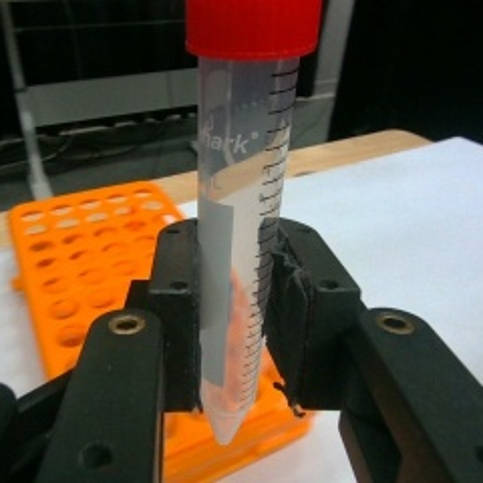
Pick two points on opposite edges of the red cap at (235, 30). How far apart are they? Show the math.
Actual span ≈ 1.9 cm
Edge pixels: (188, 30), (316, 30)
Span in the image = 316 - 188 = 128 px
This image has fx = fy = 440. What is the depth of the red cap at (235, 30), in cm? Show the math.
Depth = focal length × actual span / span in the image = 440 × 1.9 / 128 = 6.5 cm
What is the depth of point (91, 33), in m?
1.76
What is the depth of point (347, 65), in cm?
143.8
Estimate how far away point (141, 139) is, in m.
2.14
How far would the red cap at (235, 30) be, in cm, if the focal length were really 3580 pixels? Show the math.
Depth = focal length × actual span / span in the image = 3580 × 1.9 / 128 = 53.1 cm
